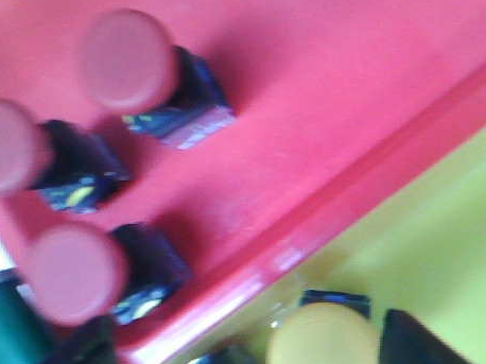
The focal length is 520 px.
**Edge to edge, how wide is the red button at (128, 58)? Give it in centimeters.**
approximately 3.6 centimeters

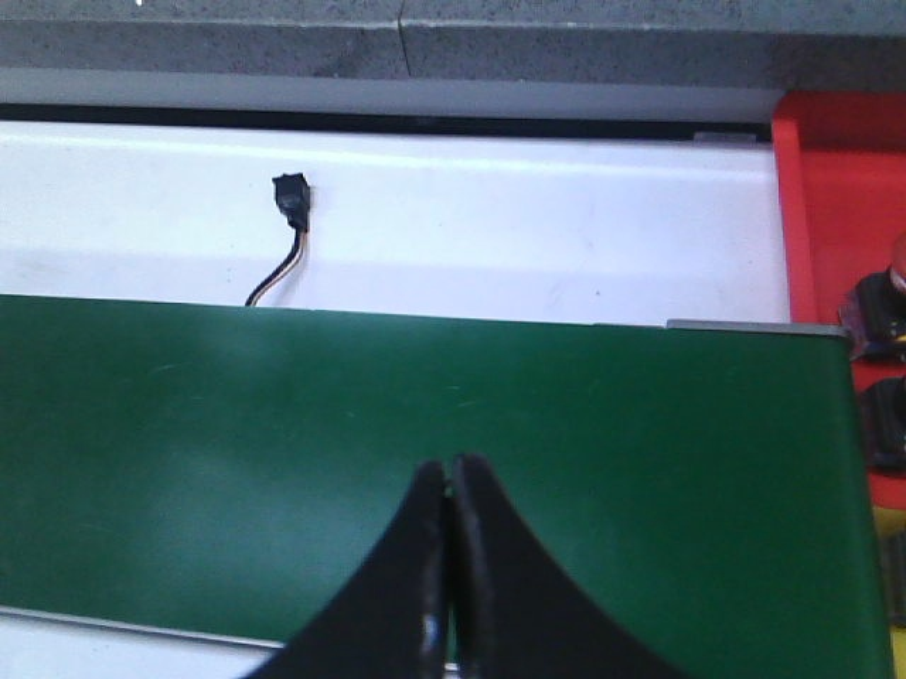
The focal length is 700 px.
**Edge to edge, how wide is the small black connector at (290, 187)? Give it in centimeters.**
approximately 2.2 centimeters

